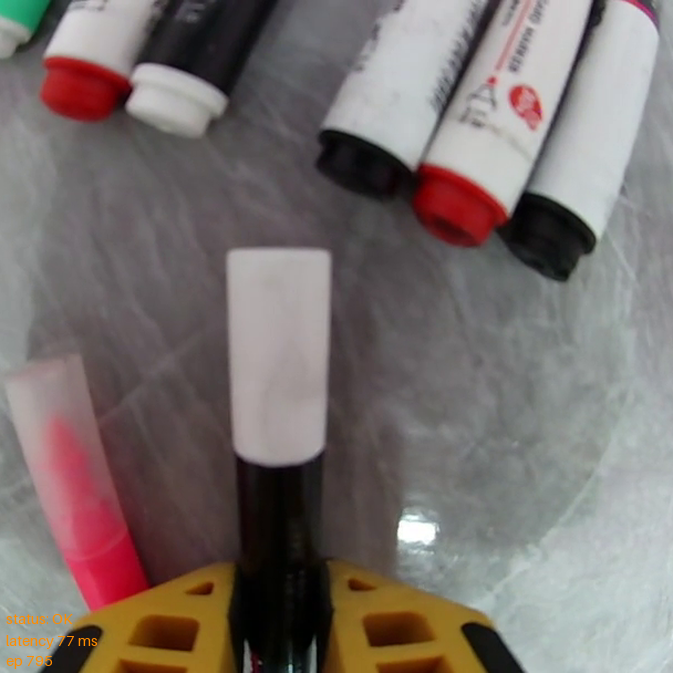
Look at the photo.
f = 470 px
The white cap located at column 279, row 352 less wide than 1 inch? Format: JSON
{"estimate": true}
